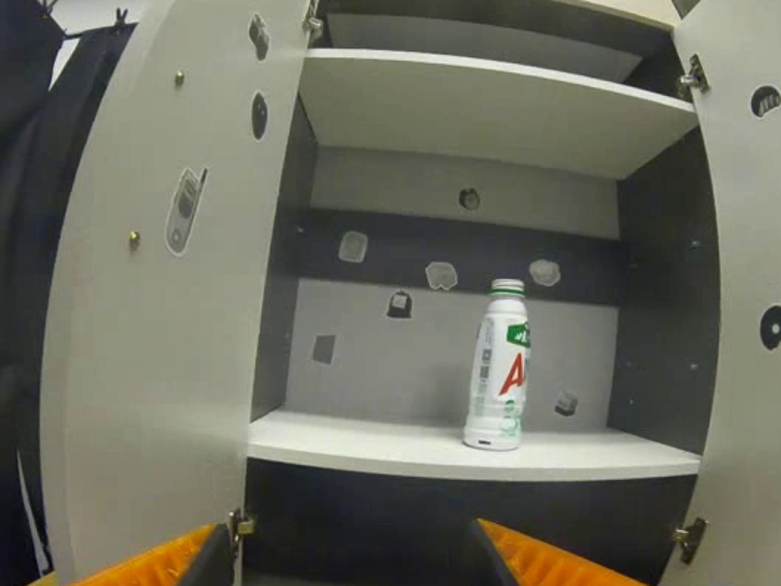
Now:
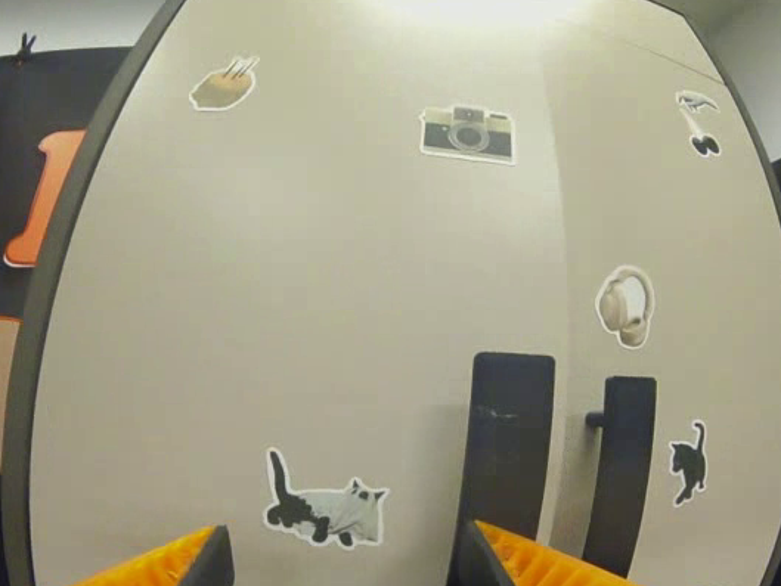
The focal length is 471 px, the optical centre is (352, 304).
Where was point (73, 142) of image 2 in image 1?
hidden
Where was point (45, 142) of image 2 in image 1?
hidden
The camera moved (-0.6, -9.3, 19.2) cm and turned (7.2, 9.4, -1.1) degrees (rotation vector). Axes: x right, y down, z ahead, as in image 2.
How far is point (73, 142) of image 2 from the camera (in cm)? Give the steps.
In image 1: hidden, so can't triangulate
Estimated depth ≈ 69.2 cm
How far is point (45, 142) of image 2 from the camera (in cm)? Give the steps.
In image 1: hidden, so can't triangulate
Estimated depth ≈ 68.2 cm
